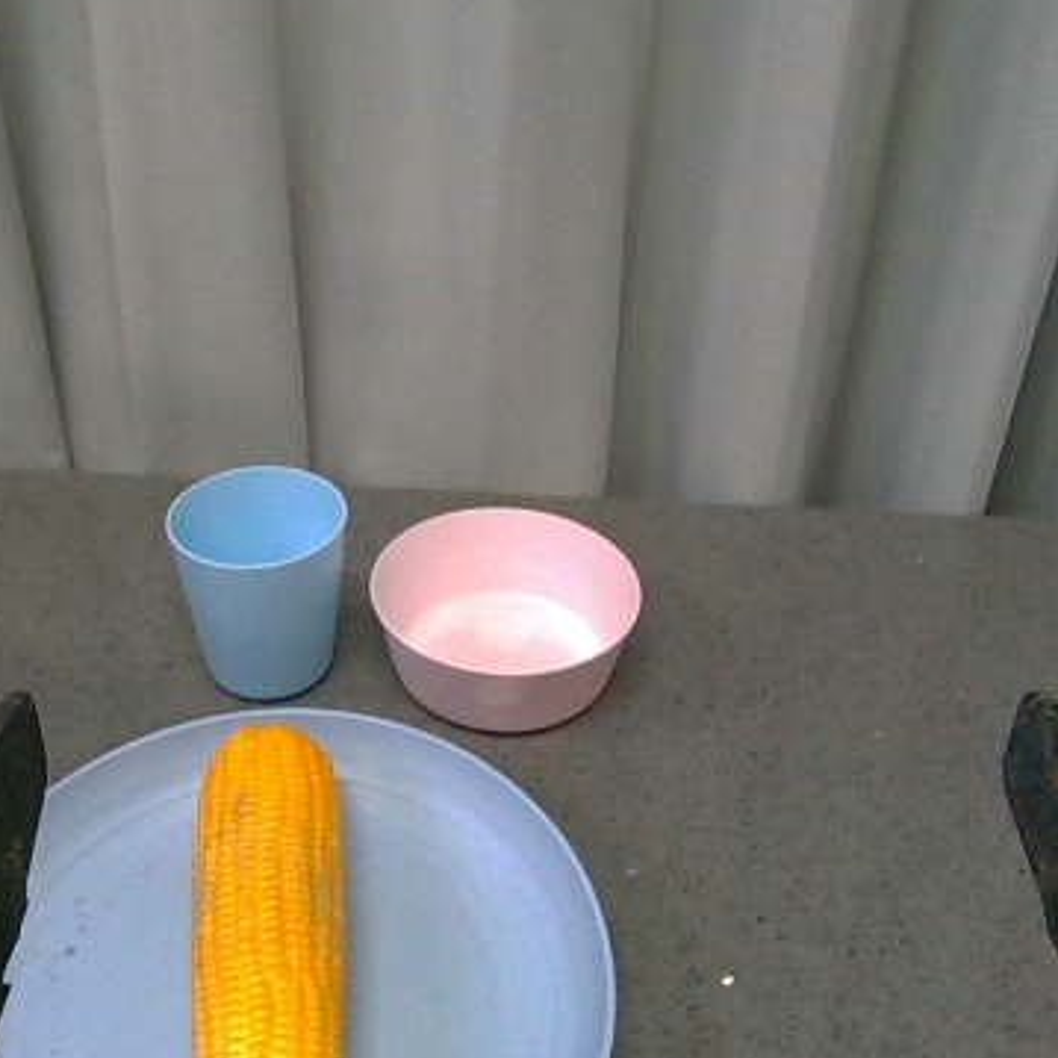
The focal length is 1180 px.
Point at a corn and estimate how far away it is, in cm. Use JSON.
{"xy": [269, 844], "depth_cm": 39.3}
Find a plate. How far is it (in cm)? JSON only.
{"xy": [478, 968], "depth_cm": 39.9}
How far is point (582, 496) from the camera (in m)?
0.681
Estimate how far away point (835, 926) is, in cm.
42.1
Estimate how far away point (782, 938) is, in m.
0.417
